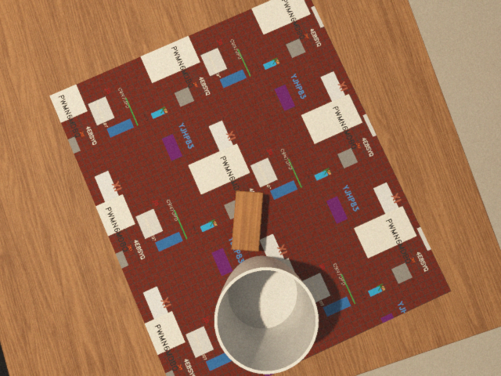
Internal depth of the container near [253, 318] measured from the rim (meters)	0.110
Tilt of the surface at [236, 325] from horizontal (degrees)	87
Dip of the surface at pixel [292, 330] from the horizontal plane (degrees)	88
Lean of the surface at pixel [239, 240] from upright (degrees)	90
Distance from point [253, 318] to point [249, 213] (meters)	0.136
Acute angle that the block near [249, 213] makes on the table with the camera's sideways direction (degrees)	86
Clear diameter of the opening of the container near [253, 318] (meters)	0.096
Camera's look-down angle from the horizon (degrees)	86
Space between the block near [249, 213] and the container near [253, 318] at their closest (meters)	0.007
